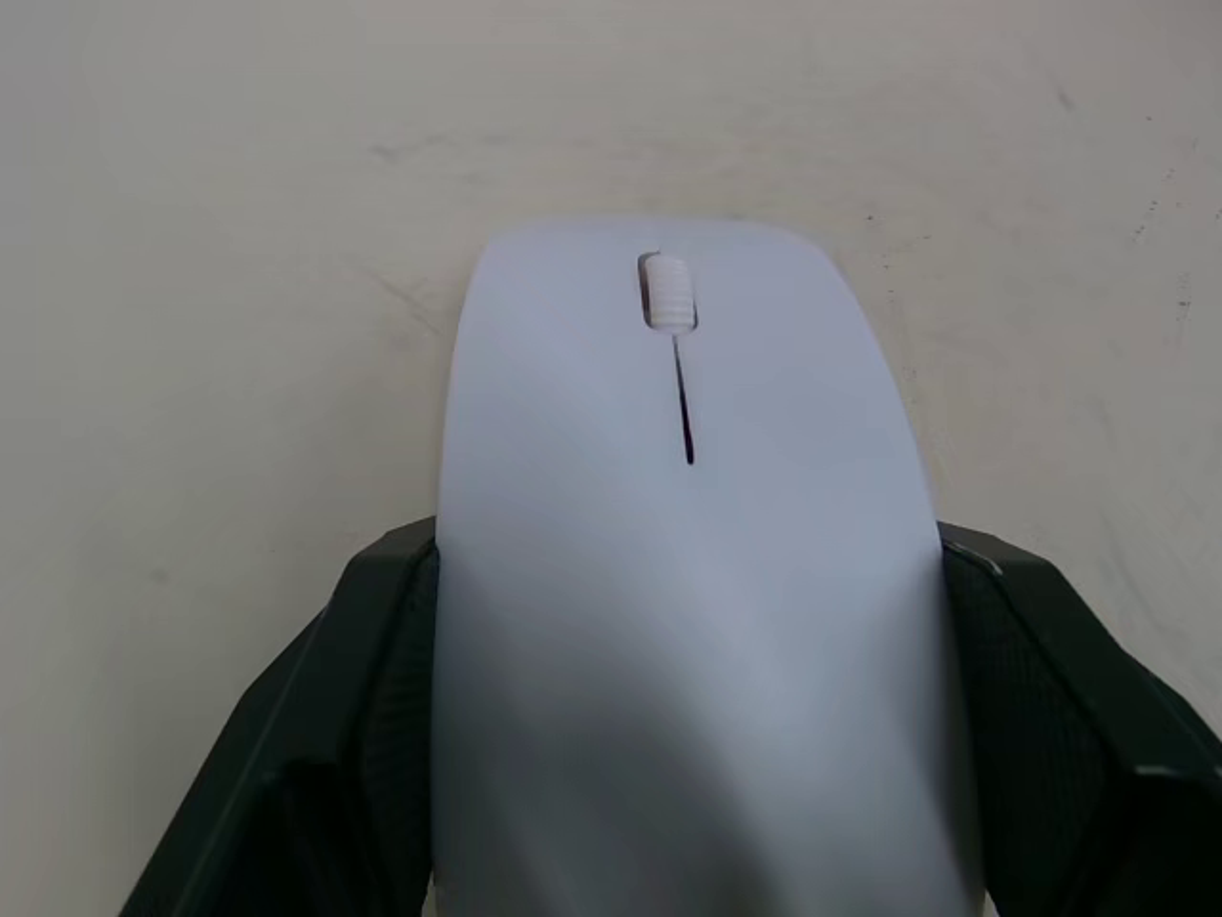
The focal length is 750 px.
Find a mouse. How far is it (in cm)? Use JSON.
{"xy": [697, 702], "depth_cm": 7.1}
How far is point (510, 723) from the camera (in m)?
0.075
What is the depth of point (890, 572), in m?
0.082
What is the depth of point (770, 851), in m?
0.067
